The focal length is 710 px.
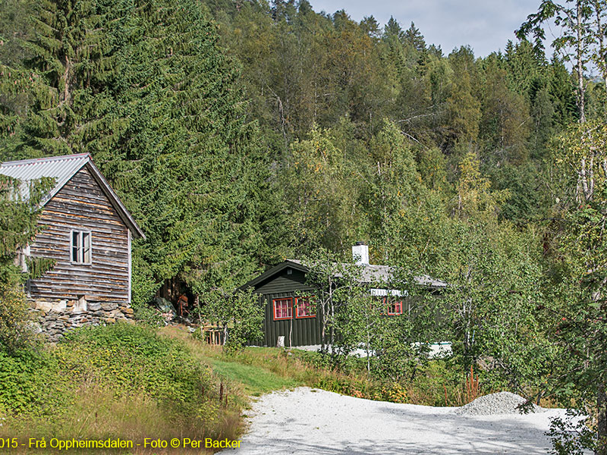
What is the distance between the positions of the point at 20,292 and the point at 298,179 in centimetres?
3100

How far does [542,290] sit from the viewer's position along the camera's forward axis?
22.9 metres

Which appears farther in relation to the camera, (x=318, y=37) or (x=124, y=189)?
(x=318, y=37)

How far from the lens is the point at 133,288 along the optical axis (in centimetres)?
2604

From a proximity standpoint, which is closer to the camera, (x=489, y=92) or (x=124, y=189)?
(x=124, y=189)

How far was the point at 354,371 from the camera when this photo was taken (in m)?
22.8

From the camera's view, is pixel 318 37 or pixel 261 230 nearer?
pixel 261 230

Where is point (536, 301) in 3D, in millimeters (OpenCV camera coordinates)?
(6276, 1997, 19326)

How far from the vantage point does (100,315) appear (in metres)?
23.3

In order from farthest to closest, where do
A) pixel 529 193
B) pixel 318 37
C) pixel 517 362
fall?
pixel 318 37
pixel 529 193
pixel 517 362

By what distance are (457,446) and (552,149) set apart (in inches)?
846

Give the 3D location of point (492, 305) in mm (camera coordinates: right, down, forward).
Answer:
(5312, 2213, 20150)

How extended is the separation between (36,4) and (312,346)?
59.1ft

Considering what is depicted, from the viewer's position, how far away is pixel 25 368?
47.3 ft

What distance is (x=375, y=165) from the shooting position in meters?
51.7

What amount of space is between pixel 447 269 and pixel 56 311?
12.1m

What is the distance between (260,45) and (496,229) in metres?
28.0

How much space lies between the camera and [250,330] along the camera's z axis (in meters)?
26.5

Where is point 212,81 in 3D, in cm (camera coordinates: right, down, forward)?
(-536, -864, 4193)

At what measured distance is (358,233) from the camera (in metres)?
41.3

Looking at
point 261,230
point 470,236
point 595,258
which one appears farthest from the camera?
point 261,230

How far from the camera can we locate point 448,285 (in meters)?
21.6

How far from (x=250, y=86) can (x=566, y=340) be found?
159 ft
